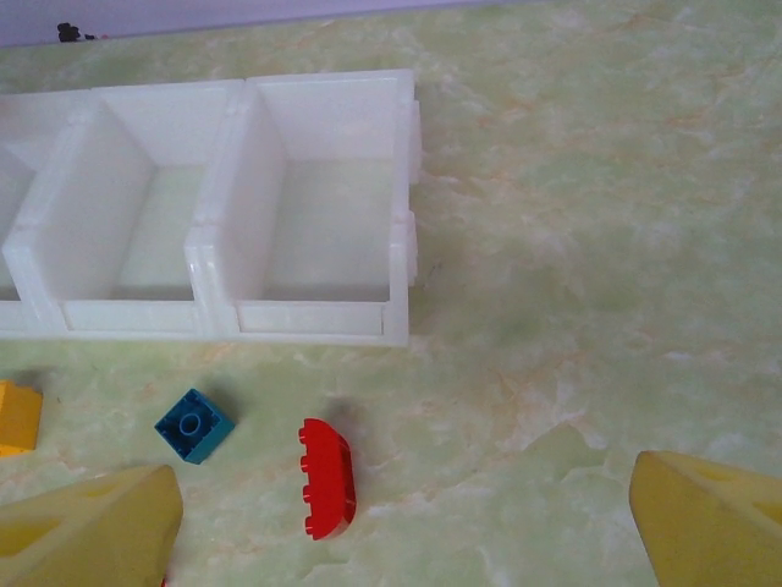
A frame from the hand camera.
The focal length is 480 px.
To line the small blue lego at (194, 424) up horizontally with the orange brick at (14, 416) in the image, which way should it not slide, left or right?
right
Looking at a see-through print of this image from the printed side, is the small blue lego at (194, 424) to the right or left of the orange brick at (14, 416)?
right
